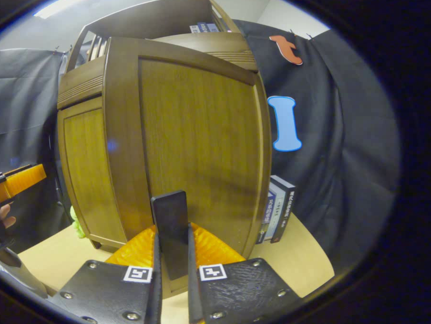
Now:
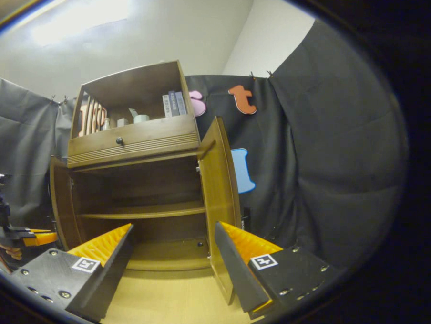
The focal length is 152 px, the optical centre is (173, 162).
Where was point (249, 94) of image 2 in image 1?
[292, 46]
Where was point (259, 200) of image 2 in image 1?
[303, 164]
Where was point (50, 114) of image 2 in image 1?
[52, 63]
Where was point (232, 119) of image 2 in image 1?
[276, 65]
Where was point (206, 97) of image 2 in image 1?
[243, 36]
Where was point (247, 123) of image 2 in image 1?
[293, 72]
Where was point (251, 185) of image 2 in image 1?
[298, 143]
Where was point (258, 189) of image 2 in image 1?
[303, 151]
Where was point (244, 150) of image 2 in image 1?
[291, 100]
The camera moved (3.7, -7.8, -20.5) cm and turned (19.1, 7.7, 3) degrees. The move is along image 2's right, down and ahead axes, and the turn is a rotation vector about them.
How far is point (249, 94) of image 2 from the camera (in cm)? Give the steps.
Same point in image 1: (292, 46)
Lens distortion: too large to triangulate
Depth ≈ 98.2 cm
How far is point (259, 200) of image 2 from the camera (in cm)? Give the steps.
Same point in image 1: (303, 164)
Lens distortion: too large to triangulate
Depth ≈ 82.0 cm
